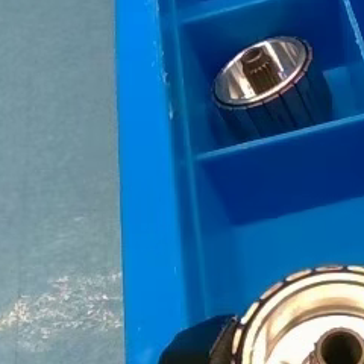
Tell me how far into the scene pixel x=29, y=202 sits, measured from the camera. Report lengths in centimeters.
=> The depth is 22.2cm.
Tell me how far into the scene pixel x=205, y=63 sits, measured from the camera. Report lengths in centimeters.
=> The depth is 18.8cm.
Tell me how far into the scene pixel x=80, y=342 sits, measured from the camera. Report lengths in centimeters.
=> The depth is 18.1cm.
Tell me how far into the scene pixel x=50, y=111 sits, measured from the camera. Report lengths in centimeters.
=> The depth is 24.6cm.
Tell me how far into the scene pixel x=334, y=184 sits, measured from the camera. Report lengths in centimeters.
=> The depth is 15.8cm.
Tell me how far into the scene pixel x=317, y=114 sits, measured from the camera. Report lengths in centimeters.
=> The depth is 17.3cm.
